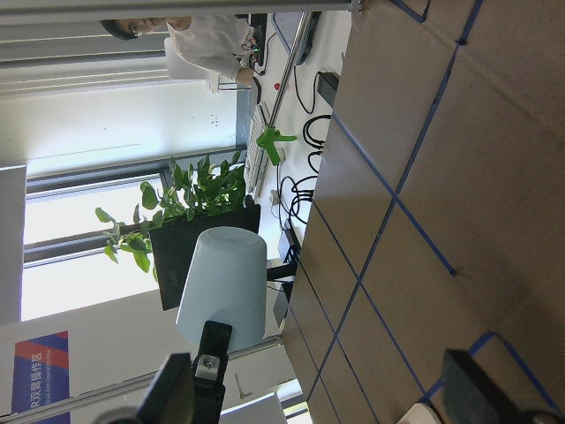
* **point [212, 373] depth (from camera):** 314 millimetres
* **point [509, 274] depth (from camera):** 474 millimetres
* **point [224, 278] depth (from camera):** 330 millimetres
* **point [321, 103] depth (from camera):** 985 millimetres
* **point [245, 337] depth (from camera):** 341 millimetres
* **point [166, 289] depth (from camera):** 1305 millimetres
